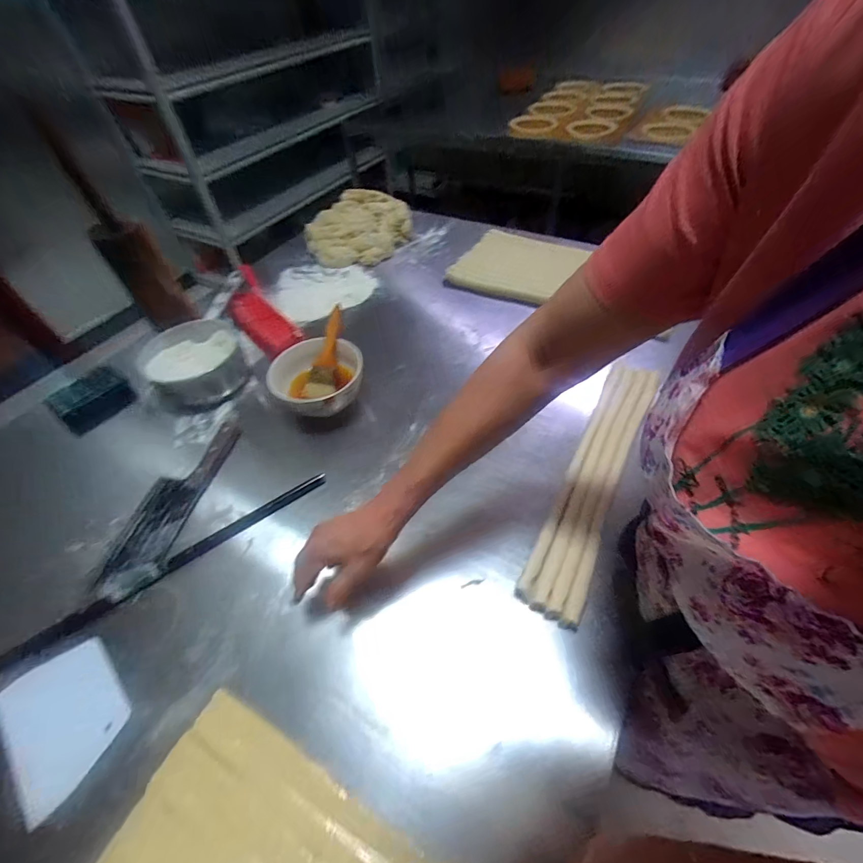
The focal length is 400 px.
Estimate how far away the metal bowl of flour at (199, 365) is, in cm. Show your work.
Edge pixels: (136, 367), (249, 367)
Physical size across the view ≈ 20.6 cm
Apparent size = 249 − 136 = 113 px
Depth = focal length × physical size ÷ apparent size = 400 × 20.6 ÷ 113 = 72.9 cm
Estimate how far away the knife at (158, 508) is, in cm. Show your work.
Edge pixels: (230, 417), (114, 601)
Physical size across the view ≈ 31.9 cm
Apparent size = √((230 − 114)² + (601 − 417)²) = 218 px
Depth = focal length × physical size ÷ apparent size = 400 × 31.9 ÷ 218 = 58.5 cm
